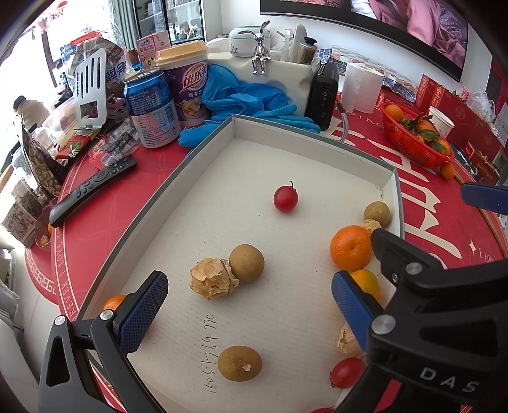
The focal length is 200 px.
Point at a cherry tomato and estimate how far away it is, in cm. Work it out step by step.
Location: (286, 197)
Opposite edges: (274, 204), (297, 192)
Size in the image = sqrt((297 - 274)^2 + (204 - 192)^2) = 26 px
Actual size: about 2.2 cm
Depth = focal length * actual size / size in the image = 200 * 2.2 / 26 = 16.9 cm
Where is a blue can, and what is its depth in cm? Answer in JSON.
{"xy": [150, 104], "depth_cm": 18.6}
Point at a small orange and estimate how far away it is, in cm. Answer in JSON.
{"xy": [351, 253], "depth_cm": 12.0}
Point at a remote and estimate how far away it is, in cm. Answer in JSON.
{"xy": [85, 191], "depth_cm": 18.3}
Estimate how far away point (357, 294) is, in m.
0.070
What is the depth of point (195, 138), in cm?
21.8
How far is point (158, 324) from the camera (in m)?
0.119
